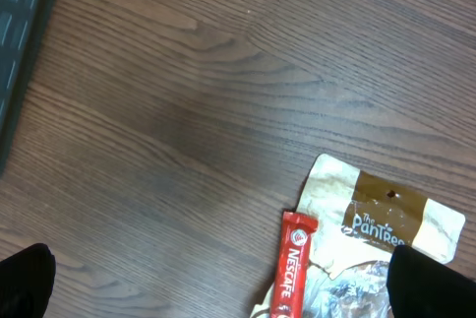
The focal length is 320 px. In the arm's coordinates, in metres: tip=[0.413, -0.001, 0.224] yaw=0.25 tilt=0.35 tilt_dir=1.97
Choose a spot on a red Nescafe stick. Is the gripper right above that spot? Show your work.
Red Nescafe stick: pixel (300, 223)
Spot straight below the gripper: (229, 158)
Error right in the image: about 0.070 m
Error up in the image: about -0.060 m
Image right, in the arm's axes = (cos(yaw), sin(yaw)) = (cos(0.25), sin(0.25)) = (0.969, 0.247)
Image up, in the arm's axes = (-sin(yaw), cos(yaw)) = (-0.247, 0.969)
Move = error right * image right + error up * image up = 0.070 * (0.969, 0.247) + (-0.060) * (-0.247, 0.969) = (0.083, -0.041) m
Target = tip + move = (0.413, -0.001) + (0.083, -0.041) = (0.496, -0.042) m
Length of the move = sqrt(0.083^2 + (-0.041)^2) = 0.093 m
Lined up (within 0.02 m)? 0.093 >= 0.02, so no
